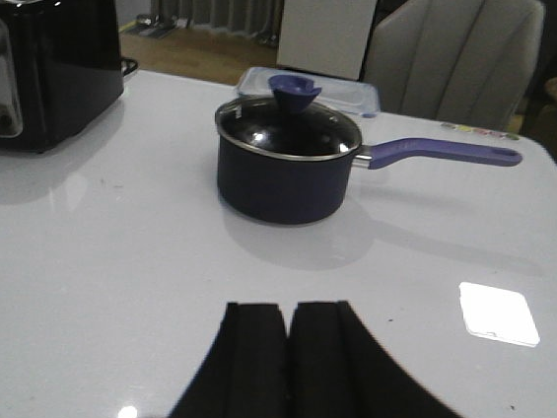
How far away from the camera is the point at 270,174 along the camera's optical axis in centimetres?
51.2

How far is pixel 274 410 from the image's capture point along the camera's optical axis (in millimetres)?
80

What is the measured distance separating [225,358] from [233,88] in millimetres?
855

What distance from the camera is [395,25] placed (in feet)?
4.960

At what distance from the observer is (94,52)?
670 mm

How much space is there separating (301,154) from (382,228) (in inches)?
5.72

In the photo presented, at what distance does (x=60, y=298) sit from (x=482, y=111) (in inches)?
53.78

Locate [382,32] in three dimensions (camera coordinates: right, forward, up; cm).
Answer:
(32.1, 151.3, 54.9)

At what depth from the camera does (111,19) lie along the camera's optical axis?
710mm

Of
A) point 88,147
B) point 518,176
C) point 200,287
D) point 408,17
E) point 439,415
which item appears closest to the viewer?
point 439,415

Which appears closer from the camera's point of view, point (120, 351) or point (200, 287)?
point (120, 351)

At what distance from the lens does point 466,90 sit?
151.6 centimetres

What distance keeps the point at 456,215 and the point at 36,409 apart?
0.506 metres

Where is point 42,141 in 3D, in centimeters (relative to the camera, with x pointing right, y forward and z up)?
(-28.7, 59.6, 8.2)

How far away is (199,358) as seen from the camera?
1.263ft

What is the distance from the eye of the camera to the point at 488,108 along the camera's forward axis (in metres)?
1.445

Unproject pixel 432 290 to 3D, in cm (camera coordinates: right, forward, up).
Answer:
(15.6, 49.3, -8.2)

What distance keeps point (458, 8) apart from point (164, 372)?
1483 mm

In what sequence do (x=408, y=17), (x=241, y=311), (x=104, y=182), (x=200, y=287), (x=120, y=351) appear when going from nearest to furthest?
(x=241, y=311) < (x=120, y=351) < (x=200, y=287) < (x=104, y=182) < (x=408, y=17)

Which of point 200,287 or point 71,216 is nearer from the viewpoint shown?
point 200,287

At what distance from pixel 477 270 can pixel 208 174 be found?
34.3cm

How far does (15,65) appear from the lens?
1.765 feet
